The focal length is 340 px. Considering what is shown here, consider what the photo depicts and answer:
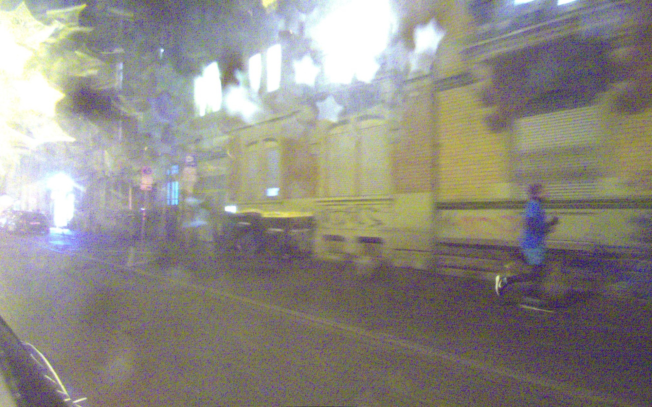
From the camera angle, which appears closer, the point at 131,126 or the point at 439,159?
the point at 439,159

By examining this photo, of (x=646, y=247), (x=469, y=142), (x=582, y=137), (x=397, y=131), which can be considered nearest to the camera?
(x=646, y=247)

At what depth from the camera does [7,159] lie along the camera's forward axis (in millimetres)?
47550

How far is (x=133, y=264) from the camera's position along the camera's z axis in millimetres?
9336

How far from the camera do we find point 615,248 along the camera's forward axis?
5450 millimetres

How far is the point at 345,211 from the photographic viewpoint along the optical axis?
30.1ft

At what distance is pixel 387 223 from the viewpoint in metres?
8.32

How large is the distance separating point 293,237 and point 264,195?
3.23 metres

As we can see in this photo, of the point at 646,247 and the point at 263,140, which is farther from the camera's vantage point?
the point at 263,140

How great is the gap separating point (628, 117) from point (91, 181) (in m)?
28.6

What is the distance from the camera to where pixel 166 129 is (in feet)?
55.1

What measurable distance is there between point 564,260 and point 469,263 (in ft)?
5.27

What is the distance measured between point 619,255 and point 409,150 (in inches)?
167

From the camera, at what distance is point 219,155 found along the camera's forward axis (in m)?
14.7

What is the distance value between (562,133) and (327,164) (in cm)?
553

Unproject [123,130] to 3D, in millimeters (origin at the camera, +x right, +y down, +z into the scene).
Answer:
(-11999, -4291, 20633)

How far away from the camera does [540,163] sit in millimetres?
6451

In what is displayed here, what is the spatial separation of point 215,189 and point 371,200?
5.99m

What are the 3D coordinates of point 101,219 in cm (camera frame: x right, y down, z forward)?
(-1468, 113, 2268)

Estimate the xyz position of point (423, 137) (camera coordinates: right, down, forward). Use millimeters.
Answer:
(2361, -1455, 7755)

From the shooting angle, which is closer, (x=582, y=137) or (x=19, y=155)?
(x=582, y=137)

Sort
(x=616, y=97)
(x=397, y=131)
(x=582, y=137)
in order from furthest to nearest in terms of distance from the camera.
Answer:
(x=397, y=131) > (x=582, y=137) > (x=616, y=97)

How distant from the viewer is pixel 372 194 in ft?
28.9
